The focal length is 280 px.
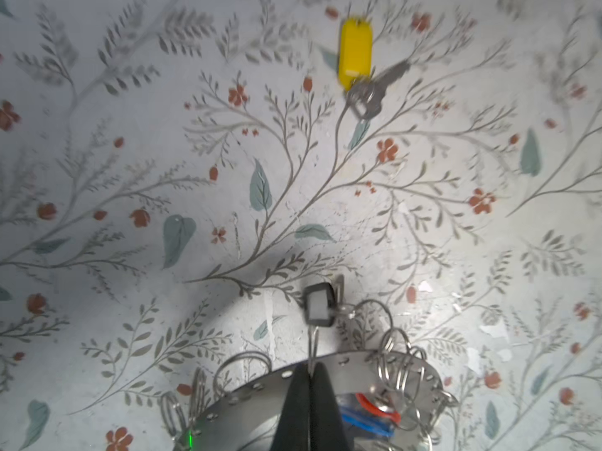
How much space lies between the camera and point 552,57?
0.200 m

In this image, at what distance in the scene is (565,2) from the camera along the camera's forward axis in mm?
201

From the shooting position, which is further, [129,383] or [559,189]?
[559,189]

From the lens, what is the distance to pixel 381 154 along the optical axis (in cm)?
19.1

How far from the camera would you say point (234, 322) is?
0.182 meters

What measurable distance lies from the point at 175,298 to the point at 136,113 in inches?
4.50

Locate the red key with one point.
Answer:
[369,405]

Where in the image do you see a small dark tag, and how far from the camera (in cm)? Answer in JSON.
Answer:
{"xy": [317, 306], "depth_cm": 17.6}

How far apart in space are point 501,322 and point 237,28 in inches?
10.34

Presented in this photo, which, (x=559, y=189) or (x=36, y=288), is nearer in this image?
(x=36, y=288)

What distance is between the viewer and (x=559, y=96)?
200mm

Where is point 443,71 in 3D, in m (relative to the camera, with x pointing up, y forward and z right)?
(0.103, 0.195, 0.102)

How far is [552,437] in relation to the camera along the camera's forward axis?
19.4cm

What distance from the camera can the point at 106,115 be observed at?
0.181m

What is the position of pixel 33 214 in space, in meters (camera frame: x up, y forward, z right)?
(0.007, 0.177, -0.165)

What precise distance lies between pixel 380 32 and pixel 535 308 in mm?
213

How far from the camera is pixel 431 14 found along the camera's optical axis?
19.5 cm

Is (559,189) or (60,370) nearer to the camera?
(60,370)

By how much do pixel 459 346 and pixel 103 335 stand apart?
0.765 feet
